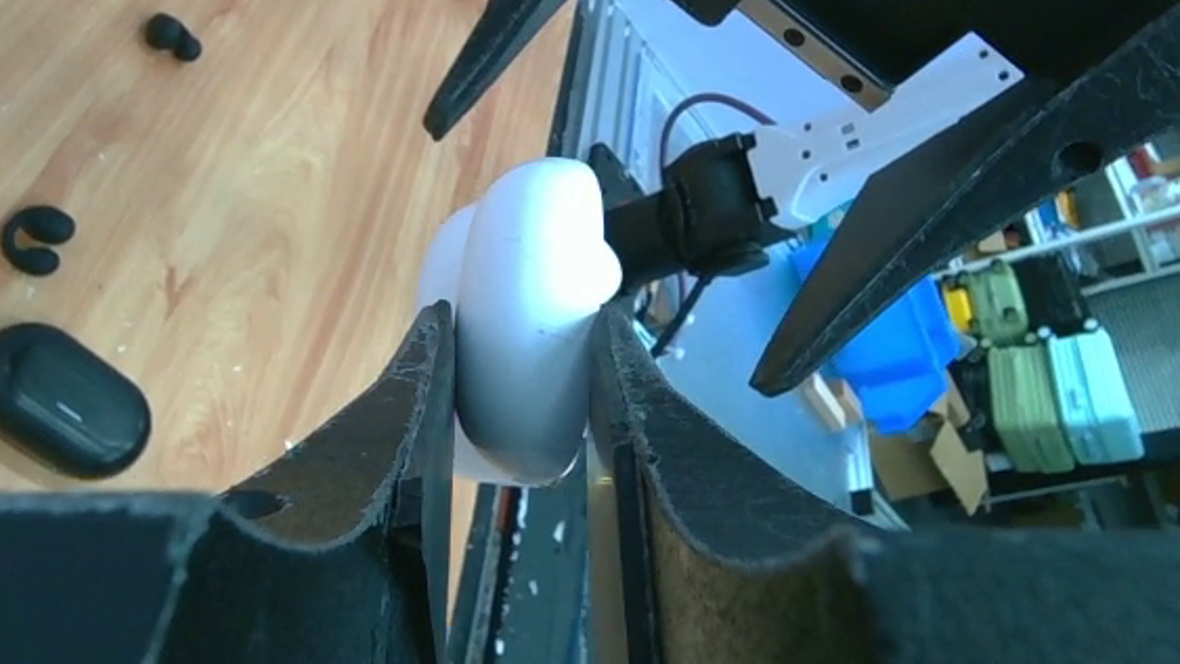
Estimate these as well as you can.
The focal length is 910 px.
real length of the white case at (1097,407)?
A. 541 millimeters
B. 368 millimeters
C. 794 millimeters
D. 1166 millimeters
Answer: A
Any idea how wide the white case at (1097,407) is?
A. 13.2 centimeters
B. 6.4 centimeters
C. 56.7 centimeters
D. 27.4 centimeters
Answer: D
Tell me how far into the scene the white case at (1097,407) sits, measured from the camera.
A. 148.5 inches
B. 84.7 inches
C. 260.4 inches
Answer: A
